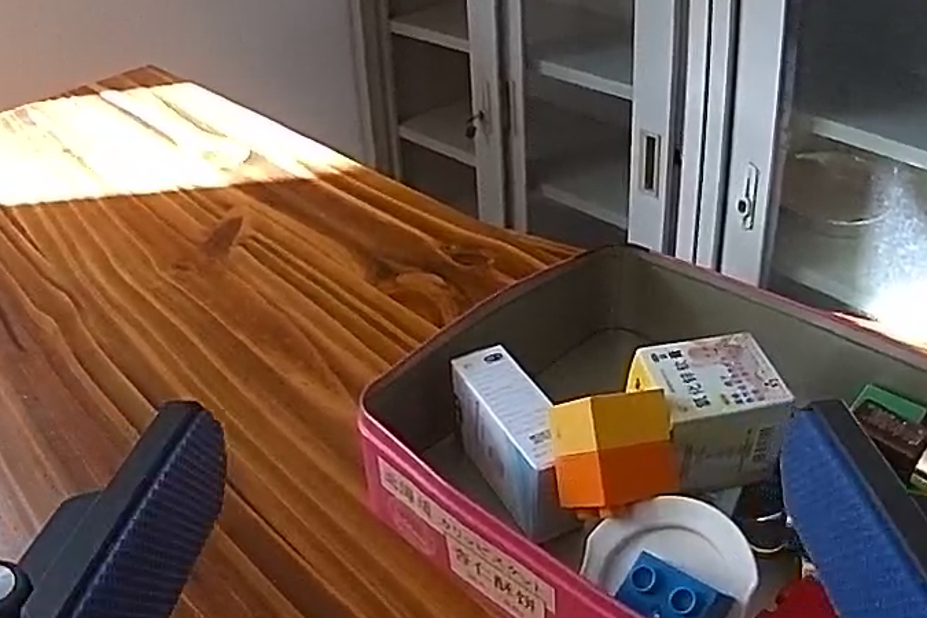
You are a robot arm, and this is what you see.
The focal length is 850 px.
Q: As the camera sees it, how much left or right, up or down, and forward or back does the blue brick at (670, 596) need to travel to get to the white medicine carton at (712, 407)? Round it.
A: 2 centimetres right; 5 centimetres up; 5 centimetres forward
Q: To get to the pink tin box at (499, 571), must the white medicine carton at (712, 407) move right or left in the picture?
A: Left
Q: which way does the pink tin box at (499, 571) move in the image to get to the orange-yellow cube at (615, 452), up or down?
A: Up
